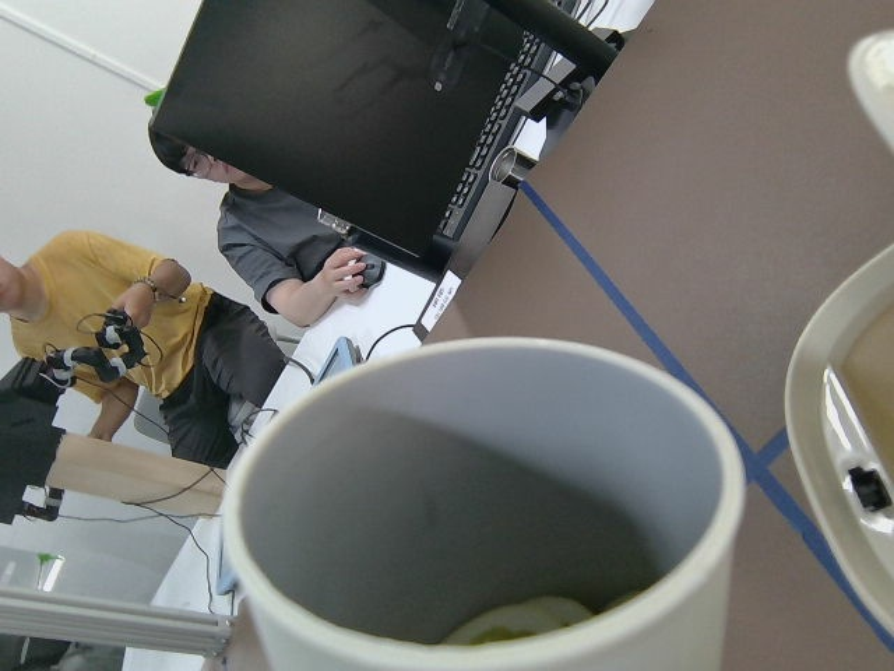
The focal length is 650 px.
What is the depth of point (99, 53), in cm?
206.5
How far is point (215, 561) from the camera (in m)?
1.53
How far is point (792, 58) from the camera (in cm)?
44.0
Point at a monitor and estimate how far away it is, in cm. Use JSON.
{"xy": [365, 111], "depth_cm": 68.7}
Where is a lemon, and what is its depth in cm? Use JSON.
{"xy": [524, 622], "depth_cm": 14.7}
